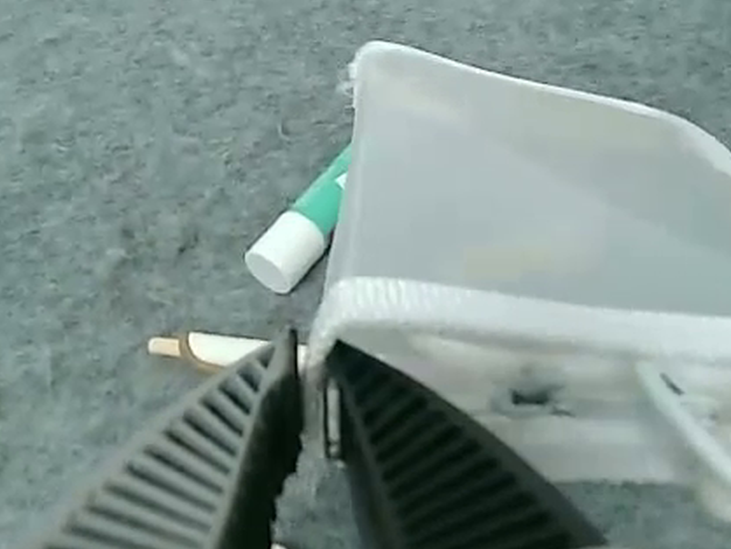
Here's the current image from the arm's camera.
Question: For this image, determine the depth of the surface at column 555, row 4. [cm] Return JSON.
Answer: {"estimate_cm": 37.8}

Question: Estimate how far the surface at column 562, row 518 lies from the surface at column 317, row 65 in the physical scene. [cm] Return JSON.
Answer: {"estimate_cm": 30.5}

Question: distance camera the surface at column 175, row 49
[cm] Return JSON.
Answer: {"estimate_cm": 37.7}

Question: What's the straight distance from the surface at column 175, row 49 over to the surface at column 257, row 4, in cm? Return JSON.
Answer: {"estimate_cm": 5.1}

Question: Measure the surface at column 389, row 21 to the surface at column 555, row 4, straight line. [cm] Return JSON.
Answer: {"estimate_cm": 8.2}

Question: Is the surface at column 317, row 65 further away from the camera than the surface at column 562, row 518? Return JSON.
Answer: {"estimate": true}

